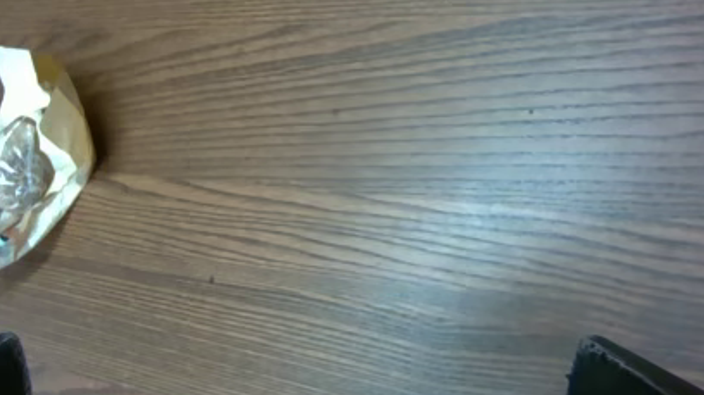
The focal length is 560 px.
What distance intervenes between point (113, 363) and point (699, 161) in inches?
16.54

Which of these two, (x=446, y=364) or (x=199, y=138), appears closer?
(x=446, y=364)

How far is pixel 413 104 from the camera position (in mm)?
377

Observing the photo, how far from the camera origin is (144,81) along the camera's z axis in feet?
1.44

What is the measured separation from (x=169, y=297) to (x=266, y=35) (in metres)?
0.21

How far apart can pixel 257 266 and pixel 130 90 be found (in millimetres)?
185

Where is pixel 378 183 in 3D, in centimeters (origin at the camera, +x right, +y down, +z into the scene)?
(1.7, -1.0, 37.9)

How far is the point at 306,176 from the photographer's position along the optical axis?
39.4 centimetres

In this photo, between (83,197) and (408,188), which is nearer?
(408,188)

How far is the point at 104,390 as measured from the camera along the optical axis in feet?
1.41

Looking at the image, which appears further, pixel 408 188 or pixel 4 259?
pixel 4 259

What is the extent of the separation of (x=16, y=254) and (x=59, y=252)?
3.4 cm

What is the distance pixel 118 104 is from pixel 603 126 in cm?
35.9

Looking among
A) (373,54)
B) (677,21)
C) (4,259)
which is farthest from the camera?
(4,259)

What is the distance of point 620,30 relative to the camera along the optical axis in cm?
34.5

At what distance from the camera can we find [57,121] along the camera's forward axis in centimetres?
40.4

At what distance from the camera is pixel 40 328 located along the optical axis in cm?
45.2

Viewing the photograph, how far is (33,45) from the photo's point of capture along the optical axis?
479mm

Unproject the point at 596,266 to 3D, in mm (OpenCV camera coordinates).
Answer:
(139, 39, 341)

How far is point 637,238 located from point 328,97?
0.686ft

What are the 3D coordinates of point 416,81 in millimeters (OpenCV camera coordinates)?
(42, -78, 377)

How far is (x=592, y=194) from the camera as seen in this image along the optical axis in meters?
0.34

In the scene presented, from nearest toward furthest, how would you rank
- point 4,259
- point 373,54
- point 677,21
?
point 677,21 < point 373,54 < point 4,259
